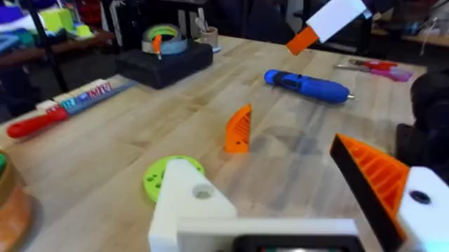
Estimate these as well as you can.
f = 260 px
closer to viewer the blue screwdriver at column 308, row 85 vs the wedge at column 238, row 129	wedge
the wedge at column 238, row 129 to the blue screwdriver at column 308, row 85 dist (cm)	26
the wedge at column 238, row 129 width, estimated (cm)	4
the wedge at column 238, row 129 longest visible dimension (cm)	8
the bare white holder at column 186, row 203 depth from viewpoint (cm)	10
